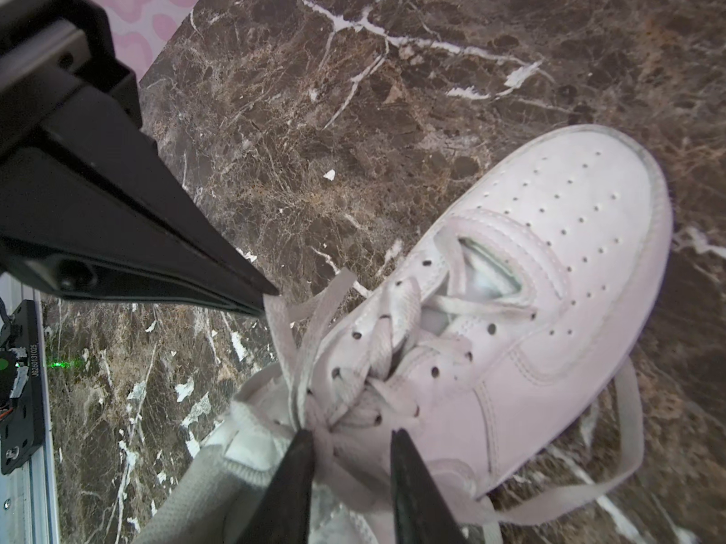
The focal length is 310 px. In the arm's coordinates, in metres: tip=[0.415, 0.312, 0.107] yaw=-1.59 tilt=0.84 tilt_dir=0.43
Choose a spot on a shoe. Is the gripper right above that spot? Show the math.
Shoe: pixel (485, 344)
Where the gripper would land: (355, 443)
Gap right in the image ≈ 0.040 m
Gap up in the image ≈ 0.029 m
Image right, in the arm's axes = (cos(yaw), sin(yaw)) = (cos(-1.59), sin(-1.59)) = (-0.019, -1.000)
Image up, in the arm's axes = (-sin(yaw), cos(yaw)) = (1.000, -0.019)
Move = gap right * image right + gap up * image up = 0.040 * (-0.019, -1.000) + 0.029 * (1.000, -0.019) = (0.028, -0.041) m
New position = tip + move = (0.415, 0.312) + (0.028, -0.041) = (0.443, 0.271) m
Distance to move = sqrt(0.028^2 + (-0.041)^2) = 0.050 m
Lined up (within 0.02 m)? 0.050 >= 0.02, so no
